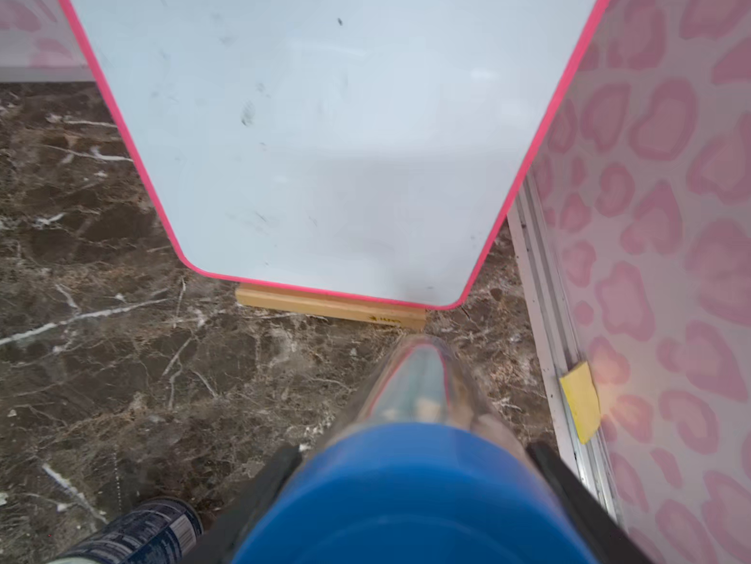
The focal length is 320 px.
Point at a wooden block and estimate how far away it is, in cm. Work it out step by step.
Pixel: (257, 296)
Edges: (235, 292), (425, 320)
Size in pixels = √((425 - 235)² + (320 - 292)²) = 192 px
Real size ≈ 19.0 cm
Depth = focal length × real size / size in pixels = 320 × 19.0 / 192 = 31.7 cm
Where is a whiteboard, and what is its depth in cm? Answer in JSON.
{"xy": [333, 126], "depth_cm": 21.0}
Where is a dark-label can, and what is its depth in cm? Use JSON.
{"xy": [154, 534], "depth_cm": 25.9}
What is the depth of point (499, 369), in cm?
39.7
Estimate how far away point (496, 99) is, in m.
0.20
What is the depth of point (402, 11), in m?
0.17
